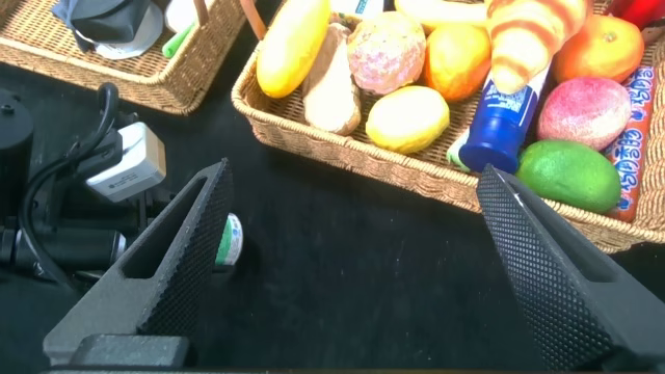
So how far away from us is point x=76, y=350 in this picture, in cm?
6 cm

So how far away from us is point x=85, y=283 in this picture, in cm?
25 cm

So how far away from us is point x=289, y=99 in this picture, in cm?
41 cm

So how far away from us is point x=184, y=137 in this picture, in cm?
41 cm

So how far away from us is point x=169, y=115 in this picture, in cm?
43 cm

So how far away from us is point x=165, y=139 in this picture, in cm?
41 cm

